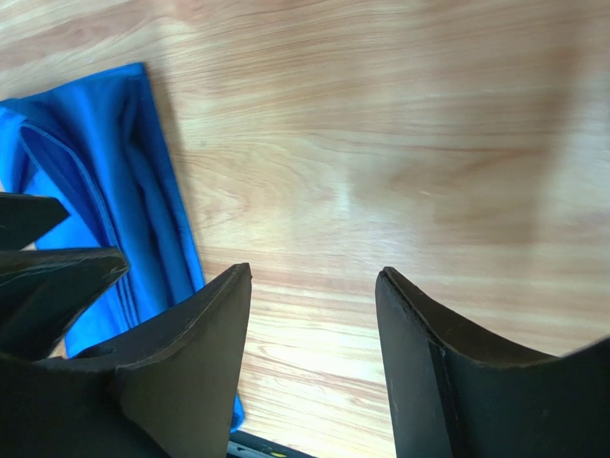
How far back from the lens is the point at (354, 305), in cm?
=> 20.4 cm
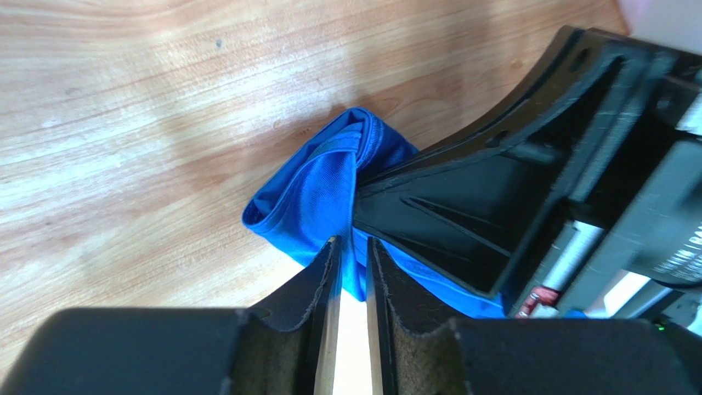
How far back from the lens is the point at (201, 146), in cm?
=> 14.8 cm
